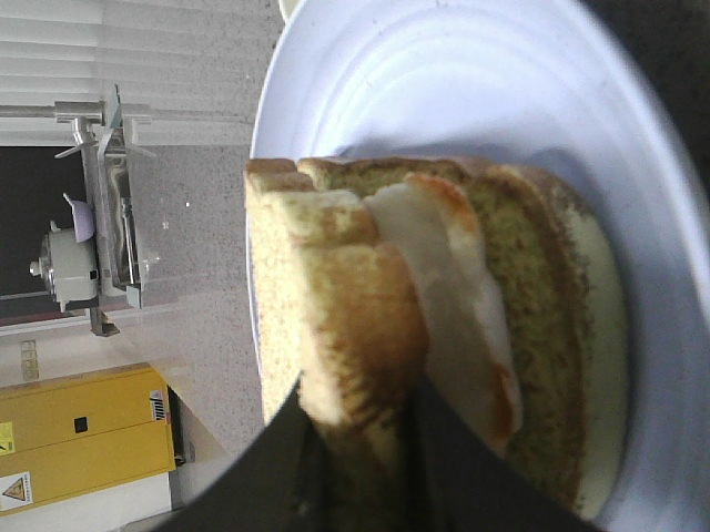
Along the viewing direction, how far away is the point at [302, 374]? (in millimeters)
88 millimeters, roughly.
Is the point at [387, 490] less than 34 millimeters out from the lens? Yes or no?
no
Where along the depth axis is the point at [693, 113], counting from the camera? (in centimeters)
The camera is 10.8 centimeters from the point at [693, 113].
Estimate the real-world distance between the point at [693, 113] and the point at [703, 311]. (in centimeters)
Close to 3.9 centimeters.
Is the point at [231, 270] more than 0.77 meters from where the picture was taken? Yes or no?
no
